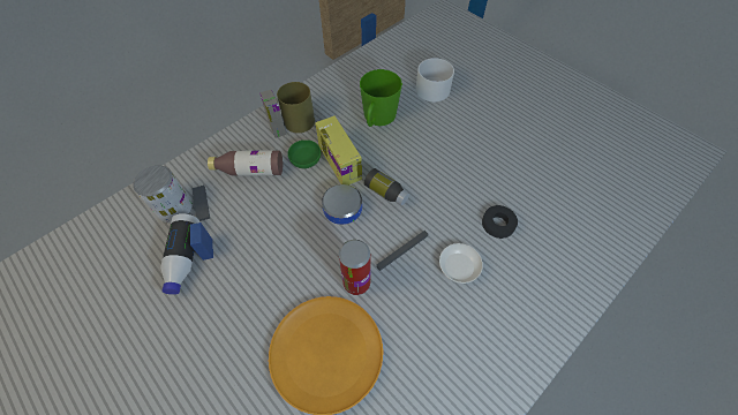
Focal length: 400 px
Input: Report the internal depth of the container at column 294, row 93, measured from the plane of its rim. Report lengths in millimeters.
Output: 87
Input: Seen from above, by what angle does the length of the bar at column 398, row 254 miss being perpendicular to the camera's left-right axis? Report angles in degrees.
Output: 53
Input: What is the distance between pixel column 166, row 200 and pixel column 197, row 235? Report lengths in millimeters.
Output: 105
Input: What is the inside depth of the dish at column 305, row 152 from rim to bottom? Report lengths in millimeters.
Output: 19
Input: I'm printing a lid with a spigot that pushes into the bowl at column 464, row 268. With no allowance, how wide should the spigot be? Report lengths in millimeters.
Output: 81
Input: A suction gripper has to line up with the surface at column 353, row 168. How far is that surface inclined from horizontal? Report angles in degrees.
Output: 90
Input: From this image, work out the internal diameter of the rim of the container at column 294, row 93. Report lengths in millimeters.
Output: 75
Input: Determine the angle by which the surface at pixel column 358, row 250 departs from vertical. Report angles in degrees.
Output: 90
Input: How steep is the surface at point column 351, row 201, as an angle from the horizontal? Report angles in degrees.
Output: 0
